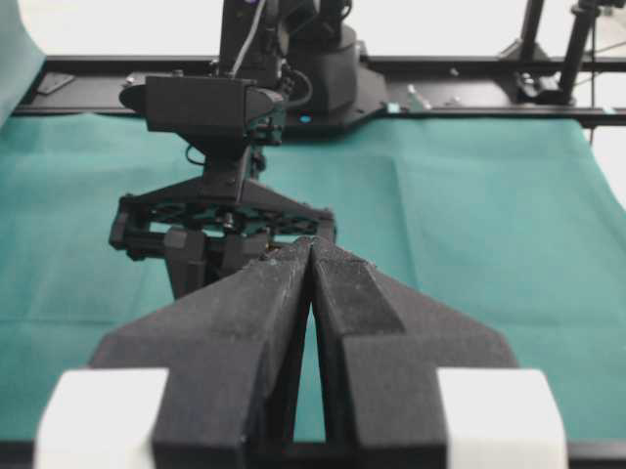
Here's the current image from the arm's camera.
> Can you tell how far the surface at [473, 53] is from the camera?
84.9 centimetres
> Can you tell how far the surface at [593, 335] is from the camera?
46.5 centimetres
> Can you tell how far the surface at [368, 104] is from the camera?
69.3 centimetres
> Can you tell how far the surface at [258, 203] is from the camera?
34.3 centimetres
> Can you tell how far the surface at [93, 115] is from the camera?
69.8 centimetres
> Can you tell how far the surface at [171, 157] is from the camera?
64.2 centimetres
